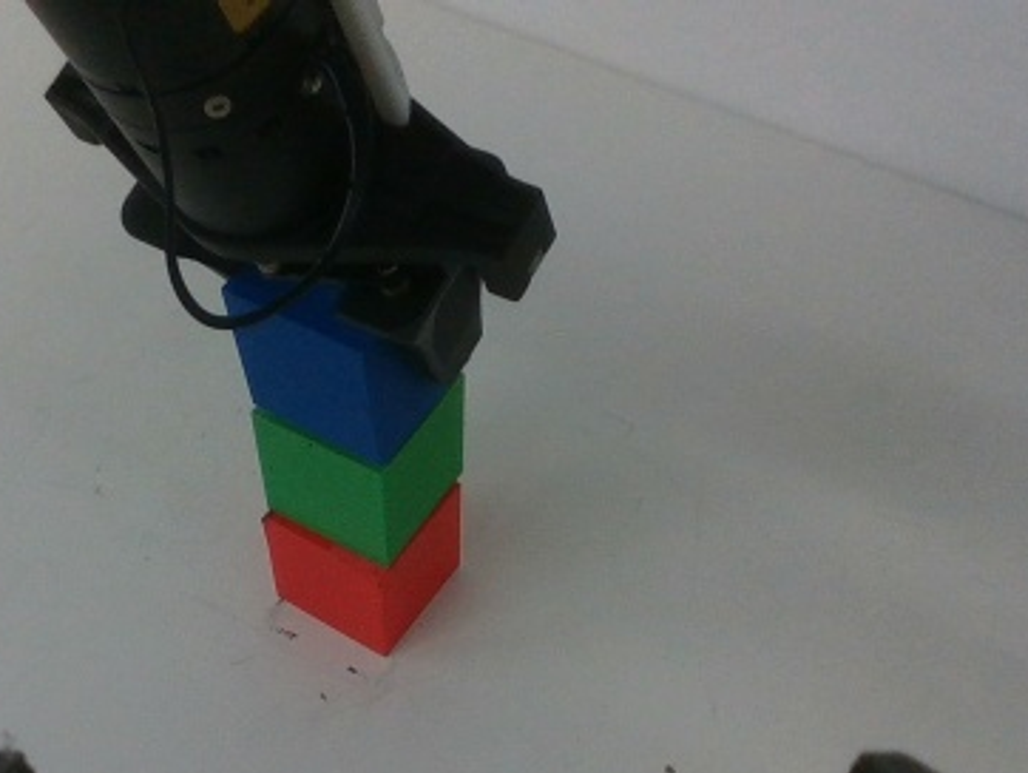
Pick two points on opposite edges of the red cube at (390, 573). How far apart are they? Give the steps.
True size ≈ 6.9 cm
Endpoints: (276, 592), (458, 563)
Size in the image = √((458 - 276)² + (592 - 563)²) = 184 px
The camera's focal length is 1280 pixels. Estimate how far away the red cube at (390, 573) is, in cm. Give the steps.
Distance from the camera = focal length · true size / size in the image = 1280 · 6.9 / 184 = 48.0 cm
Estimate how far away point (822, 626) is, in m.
0.475
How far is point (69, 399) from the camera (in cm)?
55.2
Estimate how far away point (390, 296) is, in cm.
33.1
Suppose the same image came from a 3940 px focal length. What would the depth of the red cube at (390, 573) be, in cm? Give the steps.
Distance from the camera = focal length · true size / size in the image = 3940 · 6.9 / 184 = 147.8 cm
